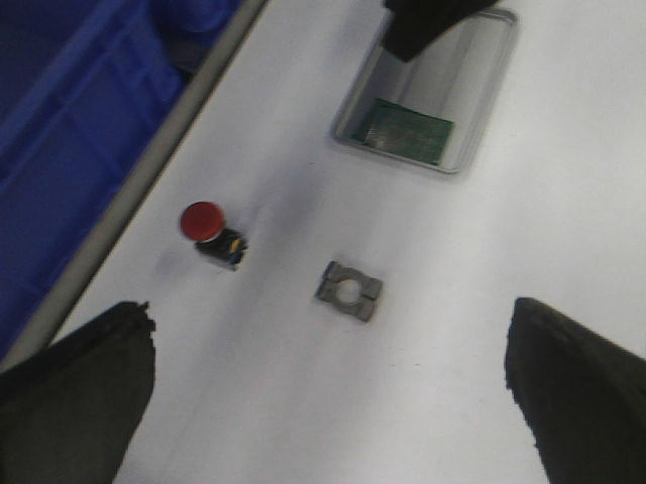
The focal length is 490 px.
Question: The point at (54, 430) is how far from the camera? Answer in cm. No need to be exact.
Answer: 7 cm

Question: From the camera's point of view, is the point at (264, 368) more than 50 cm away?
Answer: No

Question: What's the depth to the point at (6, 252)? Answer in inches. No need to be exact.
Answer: 16 in

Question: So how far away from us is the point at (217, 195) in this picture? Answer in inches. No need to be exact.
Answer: 20 in

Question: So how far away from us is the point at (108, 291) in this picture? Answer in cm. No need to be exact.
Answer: 48 cm

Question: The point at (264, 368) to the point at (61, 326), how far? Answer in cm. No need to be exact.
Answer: 20 cm

